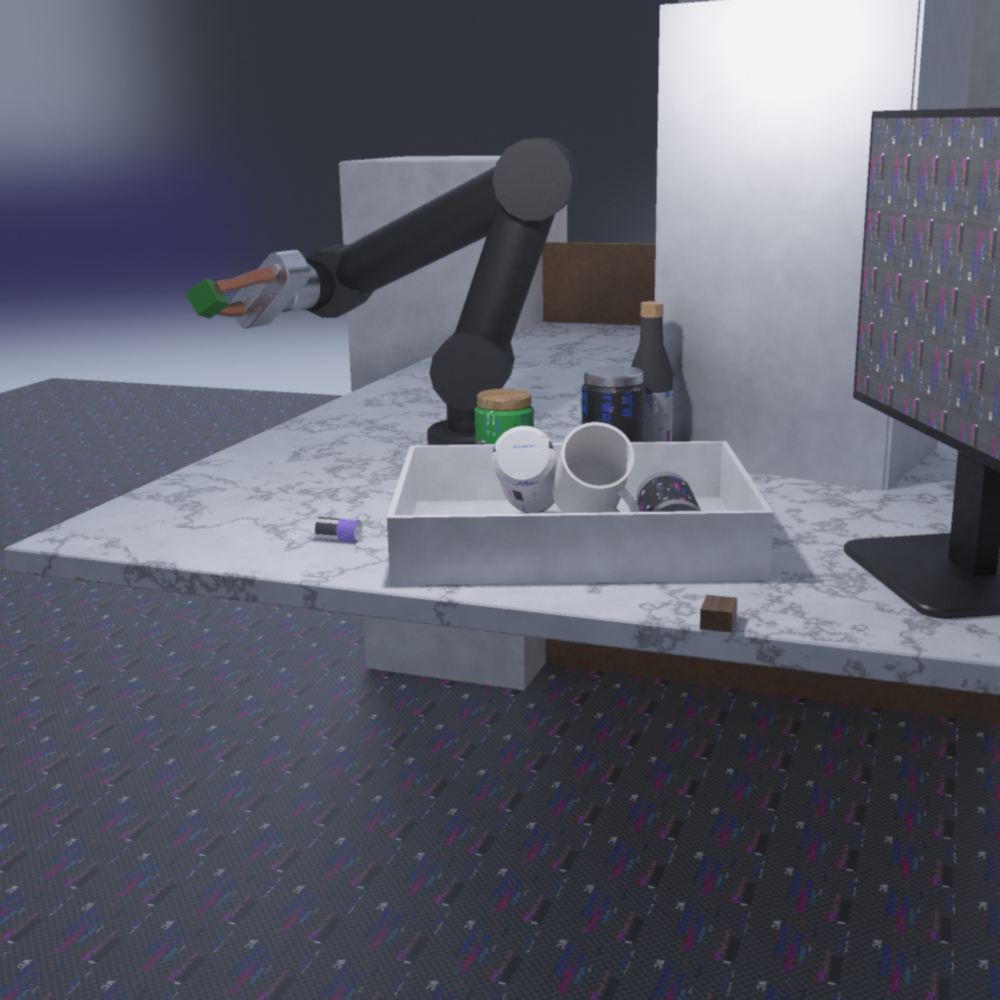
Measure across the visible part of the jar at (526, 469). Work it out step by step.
Actual span ≈ 6.6 cm
Edge pixels: (499, 479), (556, 460)
Span in pixels = √((556 − 499)² + (479 − 460)²) = 60 px
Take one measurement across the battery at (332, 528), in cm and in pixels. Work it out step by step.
Actual span ≈ 5.6 cm
Edge pixels: (315, 527), (362, 531)
Span in pixels = √((362 − 315)² + (531 − 527)²) = 47 px
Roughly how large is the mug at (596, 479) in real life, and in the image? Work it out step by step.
Actual span ≈ 9.6 cm
Edge pixels: (596, 423), (596, 512)
Span in pixels = 512 − 423 = 89 px
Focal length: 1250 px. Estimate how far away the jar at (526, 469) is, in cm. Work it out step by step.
Depth = focal length × actual span / span in pixels = 1250 × 6.6 / 60 = 137.5 cm
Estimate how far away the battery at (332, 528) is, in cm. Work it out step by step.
Depth = focal length × actual span / span in pixels = 1250 × 5.6 / 47 = 148.9 cm
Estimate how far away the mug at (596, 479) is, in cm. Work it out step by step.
Depth = focal length × actual span / span in pixels = 1250 × 9.6 / 89 = 134.8 cm
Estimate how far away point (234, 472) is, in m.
1.756
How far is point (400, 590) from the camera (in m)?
1.299
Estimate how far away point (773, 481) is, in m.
1.664
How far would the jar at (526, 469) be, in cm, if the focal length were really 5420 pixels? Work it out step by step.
Depth = focal length × actual span / span in pixels = 5420 × 6.6 / 60 = 596.2 cm
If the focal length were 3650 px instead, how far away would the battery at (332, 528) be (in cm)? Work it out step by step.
Depth = focal length × actual span / span in pixels = 3650 × 5.6 / 47 = 434.9 cm
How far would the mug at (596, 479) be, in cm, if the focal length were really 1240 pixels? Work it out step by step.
Depth = focal length × actual span / span in pixels = 1240 × 9.6 / 89 = 133.8 cm
